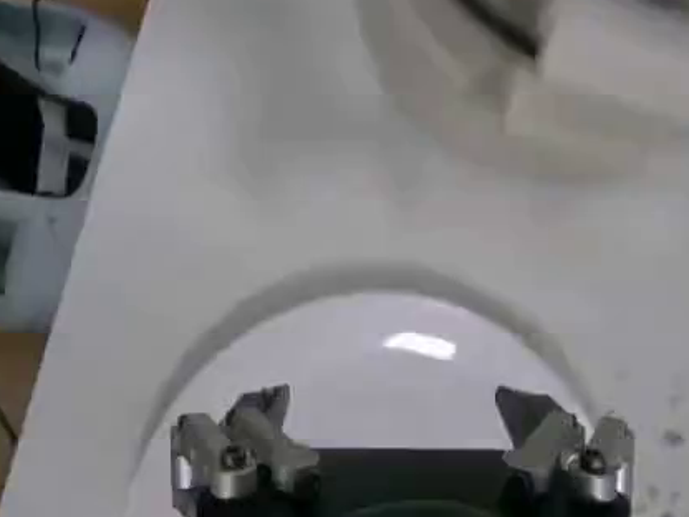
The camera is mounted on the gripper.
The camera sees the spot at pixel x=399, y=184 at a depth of 41.5 centimeters.
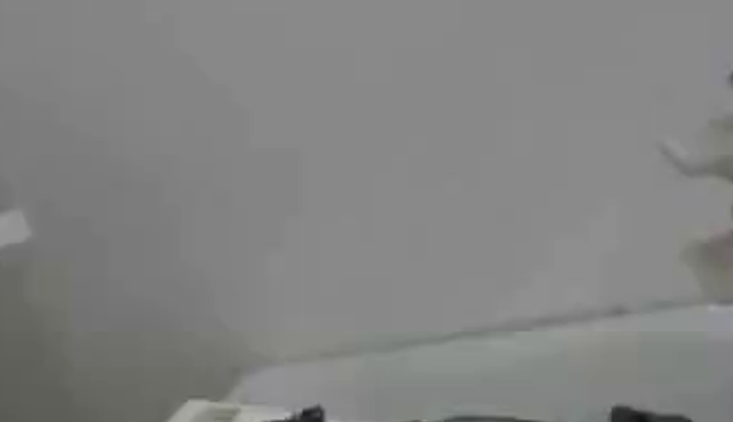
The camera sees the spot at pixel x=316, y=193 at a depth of 69.9 centimeters.
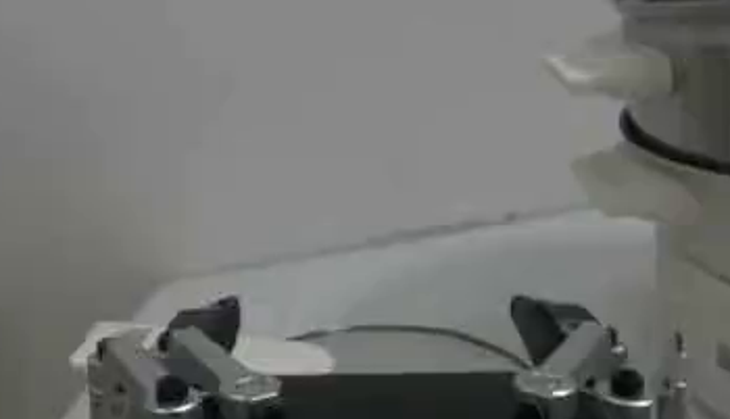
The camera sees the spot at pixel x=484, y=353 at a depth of 49.0 centimeters.
